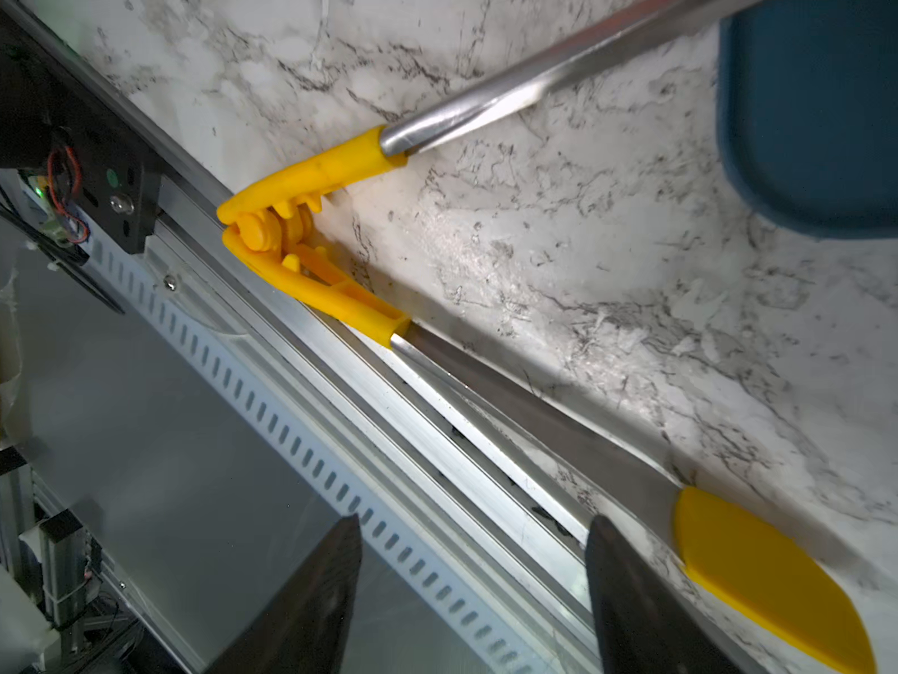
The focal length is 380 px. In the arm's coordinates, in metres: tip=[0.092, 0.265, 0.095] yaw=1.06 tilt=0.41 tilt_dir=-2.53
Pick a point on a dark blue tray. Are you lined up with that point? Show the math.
Dark blue tray: at (874, 94)
Spot straight below the gripper: (542, 400)
Gap right in the image ≈ 0.088 m
Gap up in the image ≈ 0.105 m
Image right, in the arm's axes = (cos(yaw), sin(yaw)) = (cos(1.06), sin(1.06)) = (0.489, 0.872)
Image up, in the arm's axes = (-sin(yaw), cos(yaw)) = (-0.872, 0.489)
Move = gap right × image right + gap up × image up = 0.088 × (0.489, 0.872) + 0.105 × (-0.872, 0.489) = (-0.049, 0.128) m
Goal = tip + move = (0.092, 0.265) + (-0.049, 0.128) = (0.043, 0.393) m
Distance to move = √((-0.049)² + 0.128²) = 0.137 m
Lined up (within 0.02 m)? 0.137 ≥ 0.02, so no
